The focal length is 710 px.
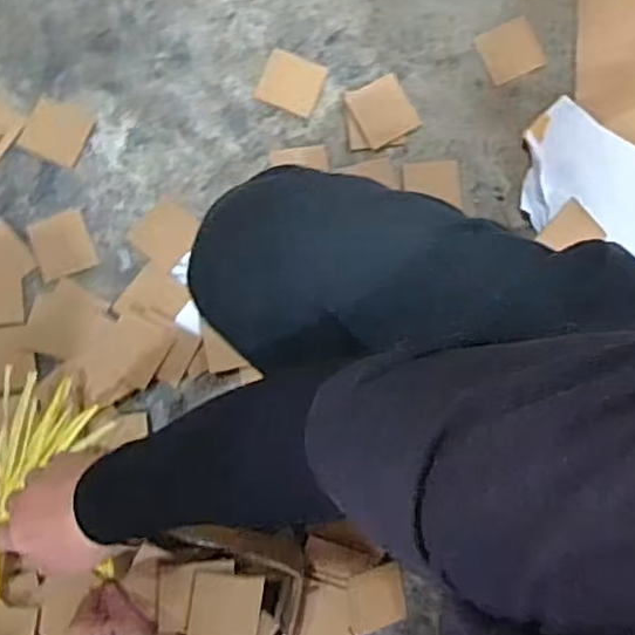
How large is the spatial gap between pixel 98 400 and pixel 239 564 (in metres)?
0.236

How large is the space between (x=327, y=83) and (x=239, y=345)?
1.519 ft

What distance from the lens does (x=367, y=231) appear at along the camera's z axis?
1.370 ft

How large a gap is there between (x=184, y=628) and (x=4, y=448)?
0.805 feet

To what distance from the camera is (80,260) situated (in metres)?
0.814

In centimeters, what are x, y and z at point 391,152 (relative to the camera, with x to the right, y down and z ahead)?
(8.7, -19.2, 82.7)

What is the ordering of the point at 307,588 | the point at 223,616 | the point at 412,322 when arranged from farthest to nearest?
the point at 307,588 > the point at 223,616 > the point at 412,322

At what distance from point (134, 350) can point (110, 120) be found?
0.881 ft

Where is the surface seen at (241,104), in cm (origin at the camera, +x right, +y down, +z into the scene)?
(-8.7, -24.5, 82.0)

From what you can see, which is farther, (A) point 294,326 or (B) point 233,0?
(B) point 233,0

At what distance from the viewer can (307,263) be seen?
0.414m

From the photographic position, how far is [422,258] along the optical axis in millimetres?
421

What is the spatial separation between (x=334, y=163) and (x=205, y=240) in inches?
15.22

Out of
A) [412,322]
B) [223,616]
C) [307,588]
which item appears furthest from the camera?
[307,588]

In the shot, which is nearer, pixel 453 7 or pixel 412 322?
pixel 412 322

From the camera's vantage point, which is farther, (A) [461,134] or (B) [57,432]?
(A) [461,134]

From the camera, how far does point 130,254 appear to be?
0.817 metres

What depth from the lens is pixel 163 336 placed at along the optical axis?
799 millimetres

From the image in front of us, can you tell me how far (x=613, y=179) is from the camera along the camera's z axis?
82.6 cm

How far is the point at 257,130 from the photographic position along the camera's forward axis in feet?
2.708

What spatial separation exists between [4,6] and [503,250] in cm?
68.4

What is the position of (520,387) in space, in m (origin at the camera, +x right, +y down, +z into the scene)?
(0.064, 0.022, 0.225)

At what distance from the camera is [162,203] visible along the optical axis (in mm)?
823
